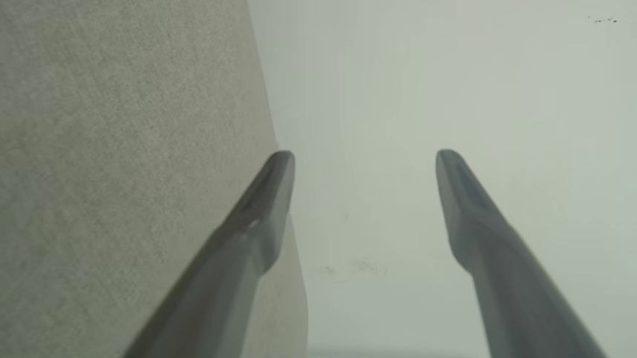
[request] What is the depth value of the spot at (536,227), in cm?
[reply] I'd say 77.4 cm.
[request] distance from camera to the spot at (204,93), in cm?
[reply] It's 25.9 cm away.
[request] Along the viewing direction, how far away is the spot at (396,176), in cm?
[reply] Depth: 74.3 cm.
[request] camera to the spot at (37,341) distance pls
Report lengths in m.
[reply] 0.164 m from the camera.
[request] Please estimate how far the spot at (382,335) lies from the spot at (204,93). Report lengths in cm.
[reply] That's roughly 110.9 cm.
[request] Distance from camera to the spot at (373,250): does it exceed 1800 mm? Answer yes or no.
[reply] no
